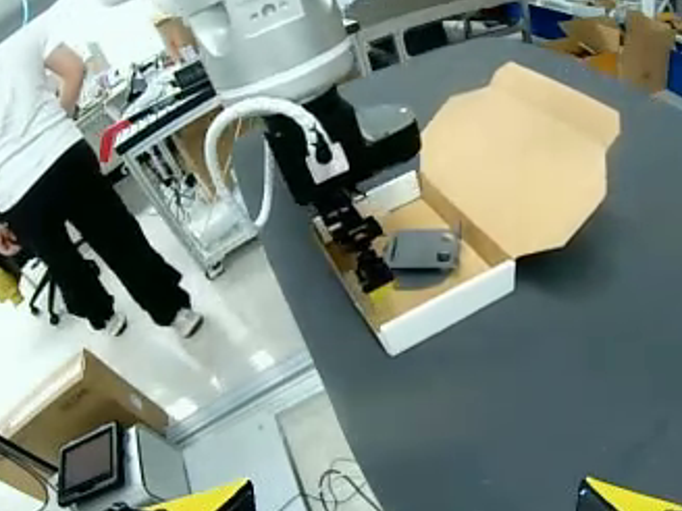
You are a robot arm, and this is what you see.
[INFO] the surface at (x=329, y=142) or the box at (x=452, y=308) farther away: the box at (x=452, y=308)
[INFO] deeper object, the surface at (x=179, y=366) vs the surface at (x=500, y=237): the surface at (x=179, y=366)
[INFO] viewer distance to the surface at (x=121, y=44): 2693 mm
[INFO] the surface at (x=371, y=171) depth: 339 mm
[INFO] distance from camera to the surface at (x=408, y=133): 339 mm
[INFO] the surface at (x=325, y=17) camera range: 259 mm
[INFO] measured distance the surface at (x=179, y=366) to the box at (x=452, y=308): 1405 mm
